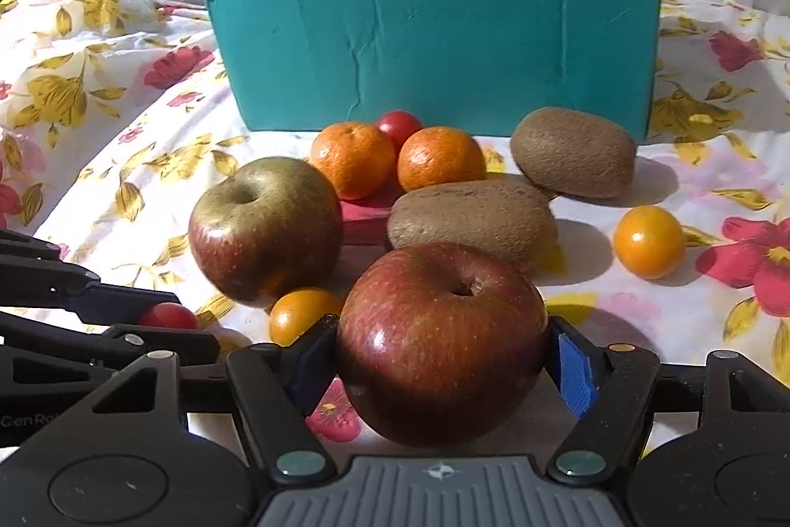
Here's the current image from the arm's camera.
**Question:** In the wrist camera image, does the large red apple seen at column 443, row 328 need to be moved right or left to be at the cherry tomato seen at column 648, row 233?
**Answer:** right

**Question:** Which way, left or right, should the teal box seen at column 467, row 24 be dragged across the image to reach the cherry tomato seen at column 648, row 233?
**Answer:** right

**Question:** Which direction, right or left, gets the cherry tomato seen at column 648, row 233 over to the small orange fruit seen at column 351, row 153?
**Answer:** left

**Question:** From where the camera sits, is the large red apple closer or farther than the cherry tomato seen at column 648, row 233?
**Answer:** closer

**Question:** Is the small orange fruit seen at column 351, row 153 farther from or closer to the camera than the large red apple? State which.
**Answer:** farther

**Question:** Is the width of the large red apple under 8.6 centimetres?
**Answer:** Yes

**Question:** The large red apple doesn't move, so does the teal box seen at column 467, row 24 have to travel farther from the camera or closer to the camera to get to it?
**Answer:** closer

